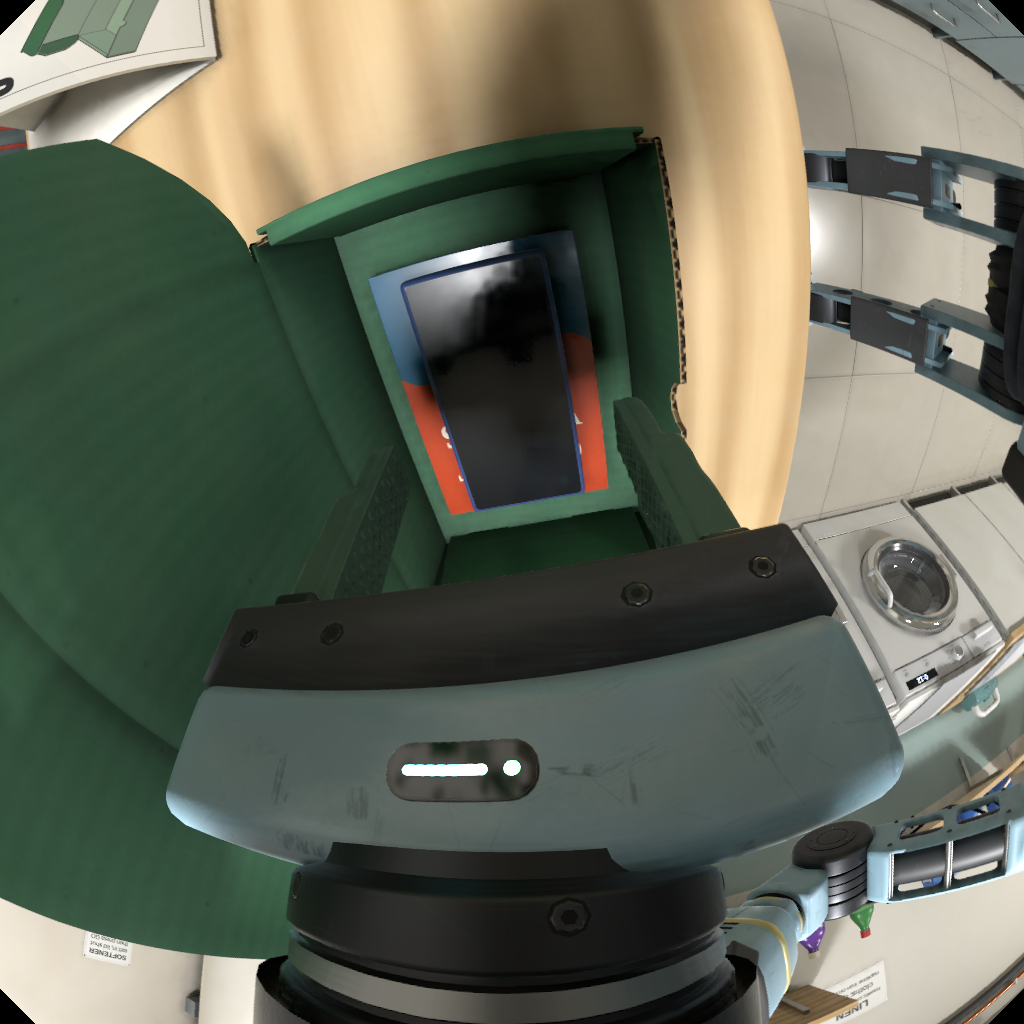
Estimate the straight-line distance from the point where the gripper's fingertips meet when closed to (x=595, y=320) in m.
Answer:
0.102

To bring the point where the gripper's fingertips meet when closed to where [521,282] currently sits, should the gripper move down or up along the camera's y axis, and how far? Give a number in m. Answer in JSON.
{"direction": "up", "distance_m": 0.078}

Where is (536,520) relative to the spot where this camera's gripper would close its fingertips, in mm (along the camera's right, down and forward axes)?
(19, 30, 134)

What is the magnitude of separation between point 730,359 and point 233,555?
260 mm

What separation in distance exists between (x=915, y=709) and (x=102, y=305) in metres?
1.780

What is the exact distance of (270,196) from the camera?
0.152 metres

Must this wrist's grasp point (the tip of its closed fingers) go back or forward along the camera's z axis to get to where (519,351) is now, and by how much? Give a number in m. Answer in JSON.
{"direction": "forward", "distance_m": 0.040}

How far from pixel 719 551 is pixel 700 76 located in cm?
23.7

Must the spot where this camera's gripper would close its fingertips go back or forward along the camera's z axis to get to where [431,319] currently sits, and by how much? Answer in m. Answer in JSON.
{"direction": "forward", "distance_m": 0.029}

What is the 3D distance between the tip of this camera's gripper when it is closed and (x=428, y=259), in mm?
103

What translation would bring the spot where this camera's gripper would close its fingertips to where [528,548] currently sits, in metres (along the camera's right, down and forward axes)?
(0.013, 0.048, 0.117)

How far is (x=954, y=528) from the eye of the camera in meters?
1.100

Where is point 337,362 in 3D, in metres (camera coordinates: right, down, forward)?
(-0.081, -0.069, 0.176)

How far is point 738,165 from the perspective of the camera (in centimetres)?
14.3

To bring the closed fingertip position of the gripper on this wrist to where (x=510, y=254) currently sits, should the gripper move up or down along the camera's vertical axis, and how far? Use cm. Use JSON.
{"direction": "up", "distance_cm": 9.0}

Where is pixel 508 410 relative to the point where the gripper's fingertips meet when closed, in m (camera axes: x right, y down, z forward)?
(0.000, -0.027, 0.059)

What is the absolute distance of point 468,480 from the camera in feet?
0.776

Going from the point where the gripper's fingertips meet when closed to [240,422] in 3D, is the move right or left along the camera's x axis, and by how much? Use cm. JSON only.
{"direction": "left", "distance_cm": 8.7}

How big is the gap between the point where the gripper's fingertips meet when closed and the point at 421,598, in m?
0.092

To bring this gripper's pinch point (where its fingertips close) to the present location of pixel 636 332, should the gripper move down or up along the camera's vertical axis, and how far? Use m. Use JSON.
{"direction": "up", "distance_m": 0.064}
